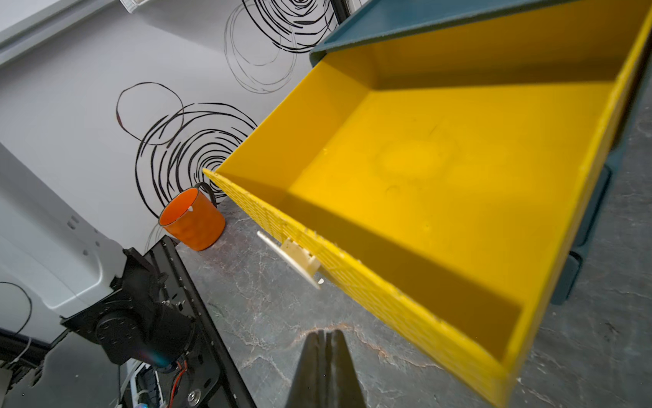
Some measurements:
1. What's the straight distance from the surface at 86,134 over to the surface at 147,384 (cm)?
roughly 42.2 cm
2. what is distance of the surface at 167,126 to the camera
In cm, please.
About 55.1 cm.
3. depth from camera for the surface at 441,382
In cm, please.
That's 22.3 cm.
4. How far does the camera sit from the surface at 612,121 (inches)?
It's 3.7 in away.
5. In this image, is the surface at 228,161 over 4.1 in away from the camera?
yes
